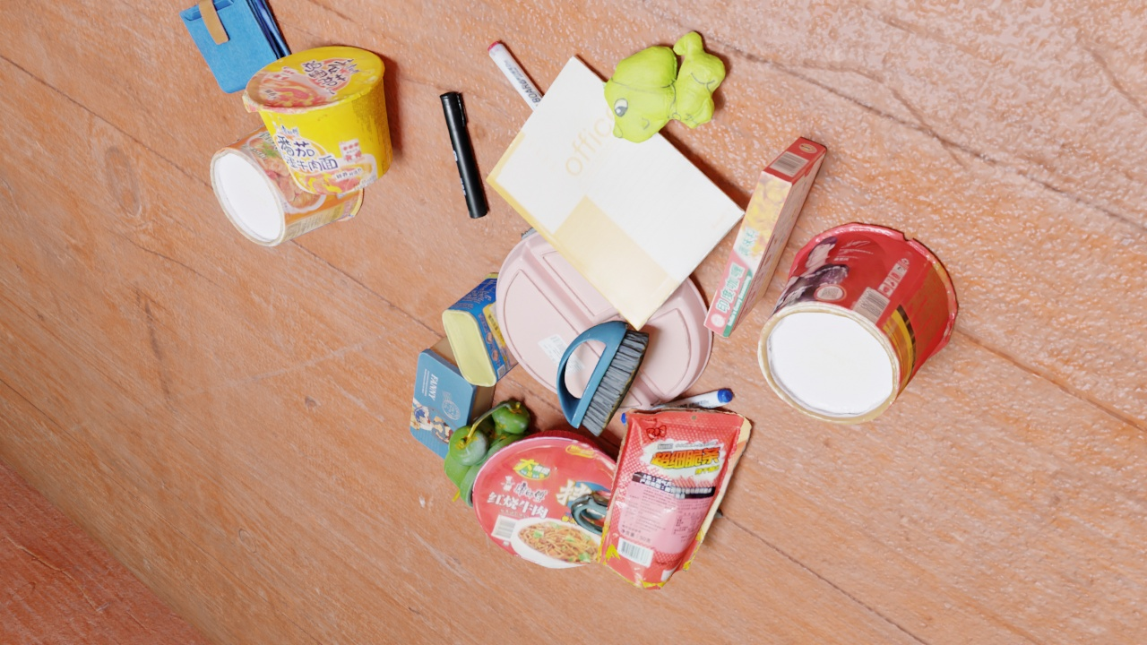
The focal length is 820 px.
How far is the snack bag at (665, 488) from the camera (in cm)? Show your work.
Edge pixels: (692, 408), (654, 588)
Real size ≈ 19.2 cm
Size in the image = √((692 − 654)² + (588 − 408)²) = 184 px
Distance from the camera = focal length × real size / size in the image = 820 × 19.2 / 184 = 85.6 cm
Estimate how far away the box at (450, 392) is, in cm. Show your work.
Edge pixels: (492, 387), (432, 451)
Real size ≈ 11.1 cm
Size in the image = √((492 − 432)² + (451 − 387)²) = 88 px
Distance from the camera = focal length × real size / size in the image = 820 × 11.1 / 88 = 103.4 cm
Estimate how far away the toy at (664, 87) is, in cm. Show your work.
Edge pixels: (611, 109), (725, 67)
Real size ≈ 9.9 cm
Size in the image = √((725 − 611)² + (109 − 67)²) = 121 px
Distance from the camera = focal length × real size / size in the image = 820 × 9.9 / 121 = 67.1 cm
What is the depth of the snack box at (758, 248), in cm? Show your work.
Edge pixels: (805, 138), (718, 334)
Real size ≈ 17.4 cm
Size in the image = √((805 − 718)² + (334 − 138)²) = 214 px
Distance from the camera = focal length × real size / size in the image = 820 × 17.4 / 214 = 66.7 cm
